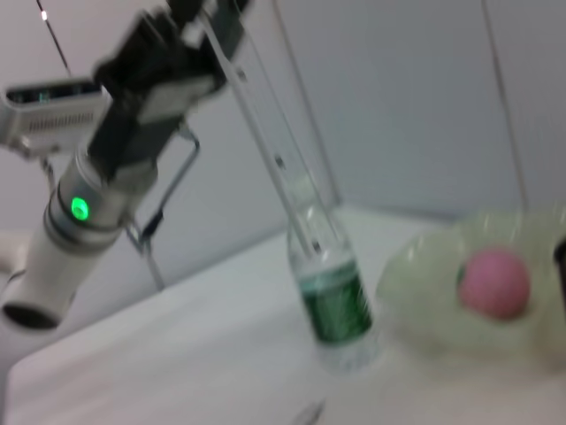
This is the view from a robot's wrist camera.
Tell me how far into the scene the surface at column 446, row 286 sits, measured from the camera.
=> 21.4 inches
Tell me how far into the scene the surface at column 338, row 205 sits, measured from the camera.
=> 39.4 inches
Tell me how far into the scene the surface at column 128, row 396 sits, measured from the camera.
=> 22.8 inches
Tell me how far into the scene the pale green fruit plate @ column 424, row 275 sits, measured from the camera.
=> 21.6 inches
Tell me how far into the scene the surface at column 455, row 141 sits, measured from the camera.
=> 27.2 inches
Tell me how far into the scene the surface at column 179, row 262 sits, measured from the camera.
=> 35.5 inches
